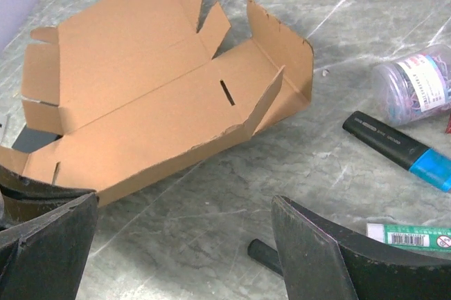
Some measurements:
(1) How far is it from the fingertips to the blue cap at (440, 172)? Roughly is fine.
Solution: 23 cm
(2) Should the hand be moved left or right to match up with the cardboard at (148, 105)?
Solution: left
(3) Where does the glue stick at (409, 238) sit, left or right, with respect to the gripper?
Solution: right
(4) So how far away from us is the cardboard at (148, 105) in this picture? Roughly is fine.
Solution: 43 cm
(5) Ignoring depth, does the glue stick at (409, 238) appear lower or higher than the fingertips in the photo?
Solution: lower
